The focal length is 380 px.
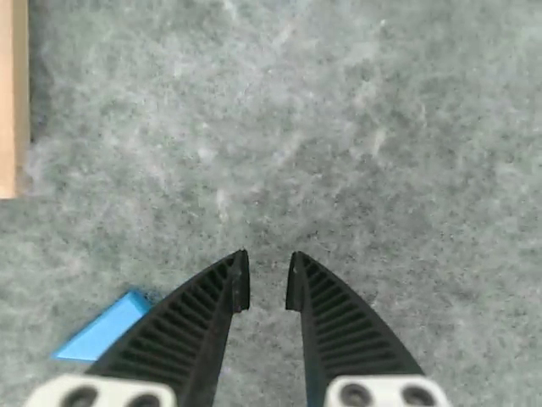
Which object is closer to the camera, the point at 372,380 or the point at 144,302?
the point at 372,380

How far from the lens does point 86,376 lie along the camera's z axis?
0.075 m

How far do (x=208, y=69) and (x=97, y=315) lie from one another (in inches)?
3.70

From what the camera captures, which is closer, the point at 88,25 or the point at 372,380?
the point at 372,380

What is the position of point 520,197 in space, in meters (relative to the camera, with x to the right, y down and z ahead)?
(0.095, -0.001, 0.145)

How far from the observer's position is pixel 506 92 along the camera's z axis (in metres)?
0.140

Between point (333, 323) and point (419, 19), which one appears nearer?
point (333, 323)

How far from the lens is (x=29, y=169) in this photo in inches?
5.14

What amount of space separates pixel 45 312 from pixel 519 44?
0.193m

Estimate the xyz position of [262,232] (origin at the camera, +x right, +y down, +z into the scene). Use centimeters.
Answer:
(-0.2, 1.2, 13.8)

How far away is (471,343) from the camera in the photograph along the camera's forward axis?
14.9 centimetres

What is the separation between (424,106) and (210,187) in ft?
0.268

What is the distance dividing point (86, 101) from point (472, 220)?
144 millimetres

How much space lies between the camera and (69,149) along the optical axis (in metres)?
0.131

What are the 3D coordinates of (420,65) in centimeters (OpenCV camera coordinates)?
(5.4, -4.7, 13.7)

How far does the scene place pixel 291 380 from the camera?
14.4 cm

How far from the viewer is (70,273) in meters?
0.135

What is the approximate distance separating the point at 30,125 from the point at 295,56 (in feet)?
0.304

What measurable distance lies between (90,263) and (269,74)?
0.298 feet

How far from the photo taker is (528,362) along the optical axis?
0.499 feet

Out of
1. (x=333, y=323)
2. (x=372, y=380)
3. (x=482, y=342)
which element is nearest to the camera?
(x=372, y=380)

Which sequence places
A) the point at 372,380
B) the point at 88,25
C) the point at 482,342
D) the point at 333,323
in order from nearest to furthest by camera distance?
the point at 372,380, the point at 333,323, the point at 88,25, the point at 482,342

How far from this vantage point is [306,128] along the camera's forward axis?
0.136 m
